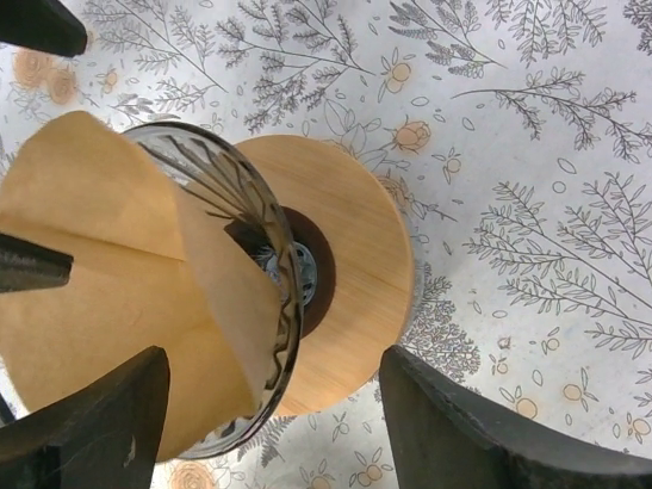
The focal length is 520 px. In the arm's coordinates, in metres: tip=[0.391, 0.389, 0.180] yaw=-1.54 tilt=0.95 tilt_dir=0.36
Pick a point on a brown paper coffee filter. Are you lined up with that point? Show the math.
Brown paper coffee filter: at (168, 289)
Where the gripper would land if lowered straight down: (273, 355)
Offset right in the picture ≈ -0.058 m
Offset up in the picture ≈ 0.020 m
Picture right, in the arm's axes = (cos(yaw), sin(yaw)) = (cos(-1.54), sin(-1.54)) = (0.031, -1.000)
Picture up, in the arm's axes = (-sin(yaw), cos(yaw)) = (1.000, 0.031)
Move = offset right × picture right + offset up × picture up = -0.058 × (0.031, -1.000) + 0.020 × (1.000, 0.031) = (0.018, 0.059) m
Goal = tip + move = (0.391, 0.389) + (0.018, 0.059) = (0.409, 0.448) m
Distance to move = √(0.018² + 0.059²) = 0.062 m
Lined up (within 0.02 m)? 0.062 ≥ 0.02, so no
